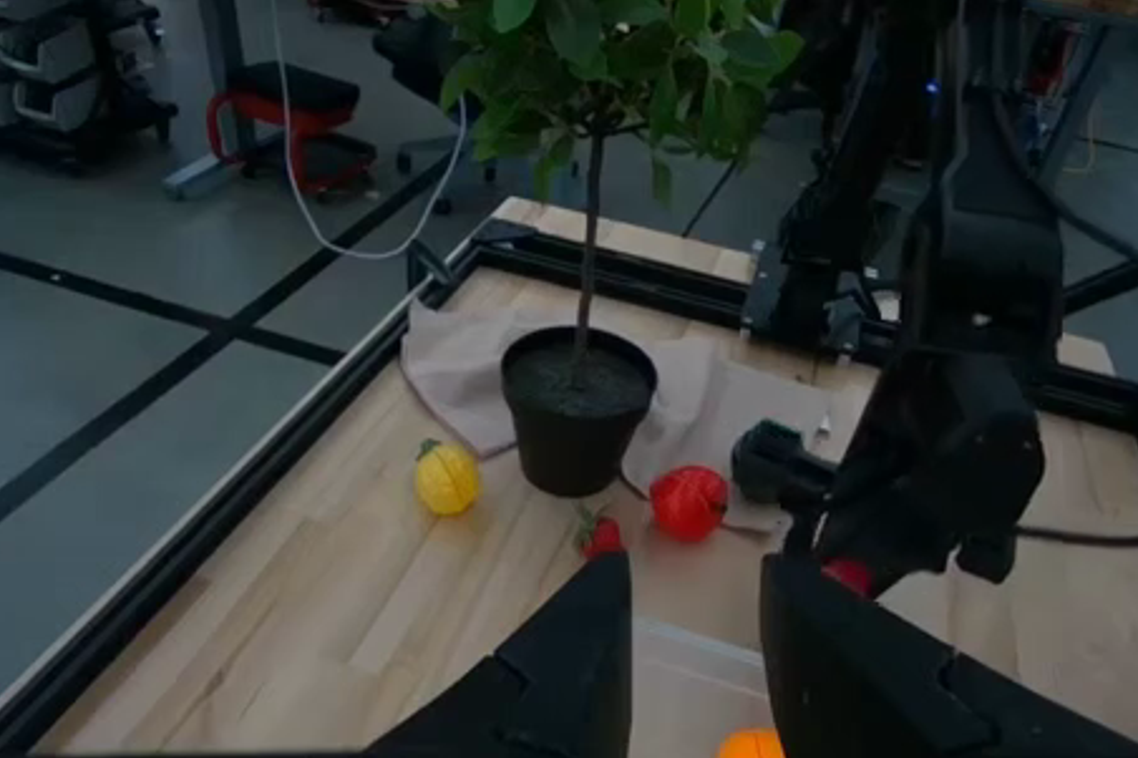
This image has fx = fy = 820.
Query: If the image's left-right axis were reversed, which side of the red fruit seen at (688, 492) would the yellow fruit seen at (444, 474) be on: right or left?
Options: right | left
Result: right
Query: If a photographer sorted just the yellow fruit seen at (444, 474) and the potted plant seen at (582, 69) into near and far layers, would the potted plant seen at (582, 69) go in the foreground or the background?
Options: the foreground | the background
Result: the foreground
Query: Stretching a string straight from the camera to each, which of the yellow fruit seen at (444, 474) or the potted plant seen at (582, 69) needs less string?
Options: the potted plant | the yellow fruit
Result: the potted plant
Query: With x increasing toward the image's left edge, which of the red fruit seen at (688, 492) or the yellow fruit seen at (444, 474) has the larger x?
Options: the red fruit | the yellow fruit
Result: the yellow fruit
